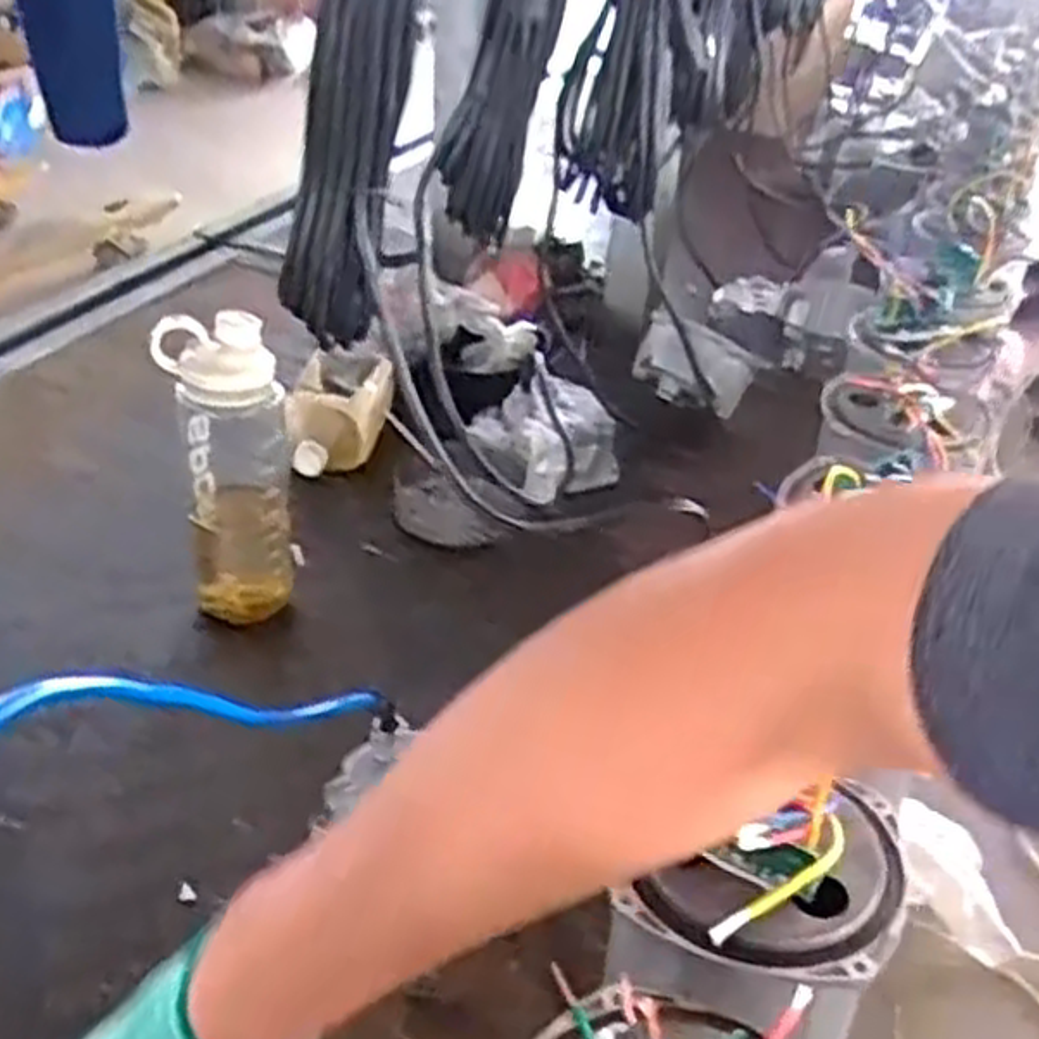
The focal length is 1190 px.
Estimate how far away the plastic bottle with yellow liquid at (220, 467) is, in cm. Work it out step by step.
Edge pixels: (190, 316), (249, 626)
Actual size ~ 26.0 cm
Apparent size = sqrt((249 - 190)**2 + (626 - 316)**2) = 316 px
Distance = focal length * actual size / apparent size = 1190 * 26.0 / 316 = 97.9 cm
